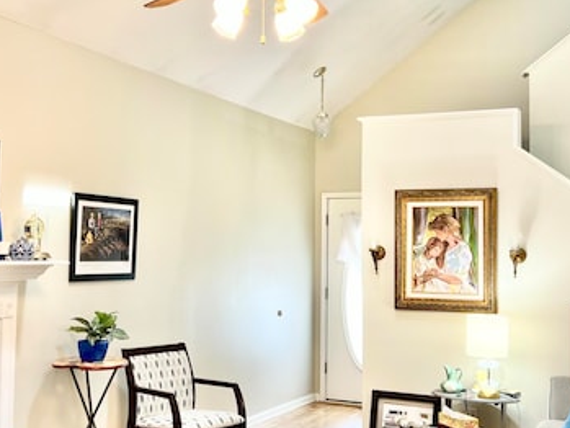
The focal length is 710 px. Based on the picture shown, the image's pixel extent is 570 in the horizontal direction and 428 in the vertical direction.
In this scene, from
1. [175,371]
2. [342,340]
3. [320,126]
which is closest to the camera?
[175,371]

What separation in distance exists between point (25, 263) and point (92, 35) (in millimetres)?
1562

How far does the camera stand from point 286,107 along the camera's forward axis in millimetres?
6757

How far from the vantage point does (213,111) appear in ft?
19.5

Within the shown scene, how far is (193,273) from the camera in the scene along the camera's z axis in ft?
18.6

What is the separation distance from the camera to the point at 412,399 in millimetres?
4331

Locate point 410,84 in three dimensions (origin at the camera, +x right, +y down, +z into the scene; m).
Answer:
(1.27, -1.31, 7.11)

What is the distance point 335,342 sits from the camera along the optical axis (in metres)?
7.44

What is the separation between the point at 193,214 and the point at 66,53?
1.68m

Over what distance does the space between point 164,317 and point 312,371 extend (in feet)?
8.63

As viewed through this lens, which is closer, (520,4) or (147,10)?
(147,10)

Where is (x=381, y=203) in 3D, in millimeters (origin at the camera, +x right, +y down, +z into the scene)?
(757, -82, 5506)

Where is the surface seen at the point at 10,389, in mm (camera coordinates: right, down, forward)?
(-1543, 992, 4031)

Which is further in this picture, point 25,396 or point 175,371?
point 175,371

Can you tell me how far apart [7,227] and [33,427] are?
1.19 metres

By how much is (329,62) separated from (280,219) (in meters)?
1.57

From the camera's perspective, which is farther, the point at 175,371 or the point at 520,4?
the point at 520,4

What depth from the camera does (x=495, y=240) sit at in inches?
200

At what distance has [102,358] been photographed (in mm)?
4335

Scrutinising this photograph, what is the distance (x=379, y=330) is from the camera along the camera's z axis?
5.45 metres

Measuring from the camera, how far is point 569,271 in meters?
4.82

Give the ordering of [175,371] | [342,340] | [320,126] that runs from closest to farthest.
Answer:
[175,371] < [320,126] < [342,340]

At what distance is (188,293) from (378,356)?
5.14 ft
